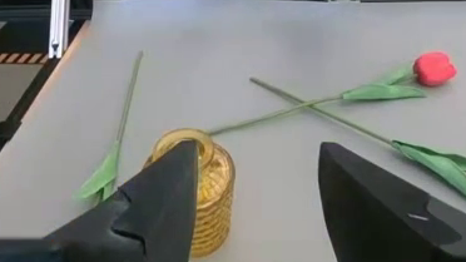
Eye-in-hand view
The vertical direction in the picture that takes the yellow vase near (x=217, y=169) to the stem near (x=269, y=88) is up.
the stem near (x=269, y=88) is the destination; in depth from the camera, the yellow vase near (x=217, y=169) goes farther
